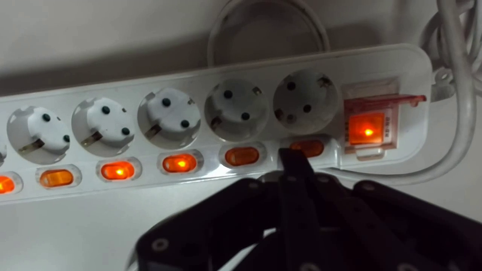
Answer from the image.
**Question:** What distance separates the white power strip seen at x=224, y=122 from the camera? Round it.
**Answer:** 19 centimetres

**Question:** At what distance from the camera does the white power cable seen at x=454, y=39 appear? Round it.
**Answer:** 15 centimetres

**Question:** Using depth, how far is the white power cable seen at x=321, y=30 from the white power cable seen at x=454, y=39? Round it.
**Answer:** 8 centimetres

